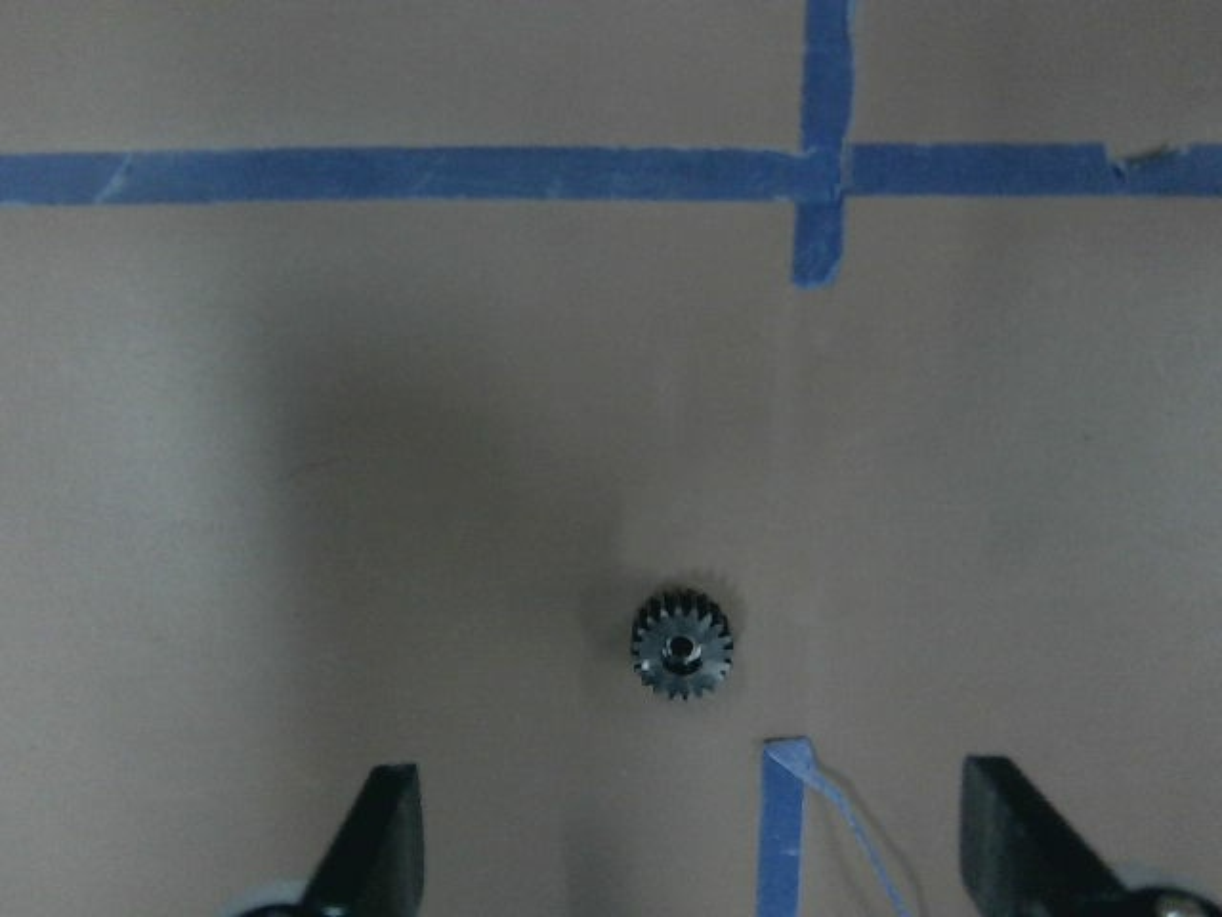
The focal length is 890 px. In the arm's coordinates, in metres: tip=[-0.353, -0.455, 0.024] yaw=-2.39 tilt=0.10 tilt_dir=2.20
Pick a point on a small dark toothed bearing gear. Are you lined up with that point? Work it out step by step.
Small dark toothed bearing gear: pixel (680, 629)
Going straight down, the gripper lands at: (676, 697)
Gap right in the image ≈ 0.001 m
Gap up in the image ≈ 0.016 m
Image right, in the arm's axes = (cos(yaw), sin(yaw)) = (cos(-2.39), sin(-2.39)) = (-0.731, -0.683)
Image up, in the arm's axes = (-sin(yaw), cos(yaw)) = (0.683, -0.731)
Move = gap right * image right + gap up * image up = 0.001 * (-0.731, -0.683) + 0.016 * (0.683, -0.731) = (0.010, -0.012) m
Target = tip + move = (-0.353, -0.455) + (0.010, -0.012) = (-0.343, -0.467) m
Length of the move = sqrt(0.010^2 + (-0.012)^2) = 0.016 m
Lined up (within 0.02 m)? 0.016 < 0.02, so yes
